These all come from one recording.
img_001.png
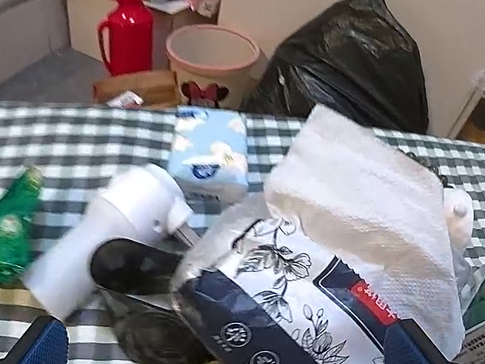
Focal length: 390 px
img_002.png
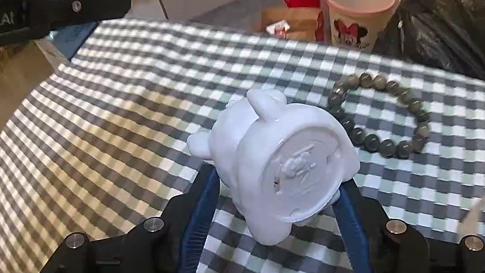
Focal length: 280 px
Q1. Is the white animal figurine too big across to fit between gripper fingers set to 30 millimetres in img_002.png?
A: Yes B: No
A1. A

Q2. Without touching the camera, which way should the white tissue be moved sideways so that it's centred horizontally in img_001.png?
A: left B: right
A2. A

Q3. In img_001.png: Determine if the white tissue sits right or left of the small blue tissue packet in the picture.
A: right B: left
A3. A

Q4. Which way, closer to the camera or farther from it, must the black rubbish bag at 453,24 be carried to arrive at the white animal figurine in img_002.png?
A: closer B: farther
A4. A

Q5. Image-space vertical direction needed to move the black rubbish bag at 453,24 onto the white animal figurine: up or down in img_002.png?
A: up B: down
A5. B

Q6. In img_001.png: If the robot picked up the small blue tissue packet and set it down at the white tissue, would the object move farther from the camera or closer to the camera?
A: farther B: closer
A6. B

